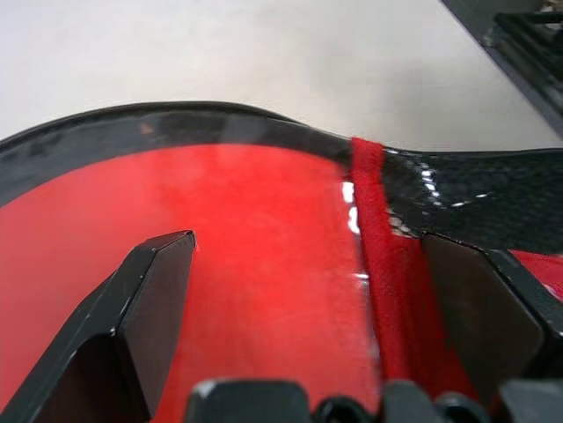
- How far does the surface at (x=69, y=165) lie from the point of view of this shot (centimetres)? Roughly is fine.
- 13 cm
- How far does the surface at (x=354, y=371) lie from the point of view of this shot (centimetres)? Roughly is fine.
- 9 cm
- How far does the surface at (x=387, y=219) lie from the point of view of this shot (centimetres)? Roughly is fine.
- 11 cm
- How far does the surface at (x=340, y=80) lie from the point of view of this shot (centimetres)? Roughly is fine.
- 21 cm
